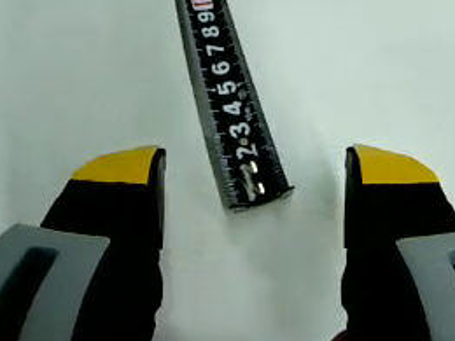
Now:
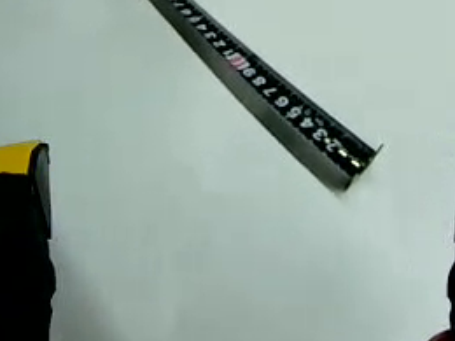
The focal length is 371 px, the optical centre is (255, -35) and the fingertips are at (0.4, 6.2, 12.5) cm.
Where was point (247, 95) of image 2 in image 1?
[190, 44]
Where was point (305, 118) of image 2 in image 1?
[235, 100]
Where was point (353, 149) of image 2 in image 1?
[267, 169]
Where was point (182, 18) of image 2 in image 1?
out of view
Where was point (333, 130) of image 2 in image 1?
[257, 132]
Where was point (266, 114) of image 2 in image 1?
[196, 76]
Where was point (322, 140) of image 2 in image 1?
[238, 139]
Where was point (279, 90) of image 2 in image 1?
[226, 51]
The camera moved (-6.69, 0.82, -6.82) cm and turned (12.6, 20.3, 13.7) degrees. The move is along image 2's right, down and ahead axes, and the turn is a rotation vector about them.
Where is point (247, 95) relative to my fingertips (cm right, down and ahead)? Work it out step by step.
Same point in image 1: (190, 44)
Lens distortion: small
Without the rotation = (190, 44) rotated by (-12.6, -20.3, -13.7) degrees = (65, 188)
Parallax in x = 65 − 247 = -182 px
Pixels from centre = 65 − 255 = -190 px
Depth = (focal length × move right − pixels from centre × move ahead) / parallax = (371 × (-6.69) − (-190) × (-6.82)) / (-182) = (-2481.99 − 1295.8) / (-182) = -3777.79 / (-182) = 20.8 cm
Right of the camera ≈ -0.5 cm
Down from the camera ≈ 7.6 cm
From the fingertips = (right, down, depth) − fingertips = (-0.5, 7.6, 20.8) − (0.4, 6.2, 12.5) = (-0.9, 1.4, 8.3) cm
Between the fingers? no
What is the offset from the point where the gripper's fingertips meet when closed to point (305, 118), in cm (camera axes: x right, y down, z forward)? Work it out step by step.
Same point in image 1: (235, 100)
Lens distortion: large, but it has little effect on this depth
Without the rotation = (235, 100) rotated by (-12.6, -20.3, -13.7) degrees = (136, 236)
Parallax in x = 136 − 305 = -169 px
Pixels from centre = 136 − 255 = -119 px
Depth = (focal length × move right − pixels from centre × move ahead) / parallax = (371 × (-6.69) − (-119) × (-6.82)) / (-169) = (-2481.99 − 811.58) / (-169) = -3293.57 / (-169) = 19.5 cm
Right of the camera ≈ 2.8 cm
Down from the camera ≈ 8.6 cm
From the fingertips = (right, down, depth) − fingertips = (2.8, 8.6, 19.5) − (0.4, 6.2, 12.5) = (2.4, 2.4, 7.0) cm
Between the fingers? no
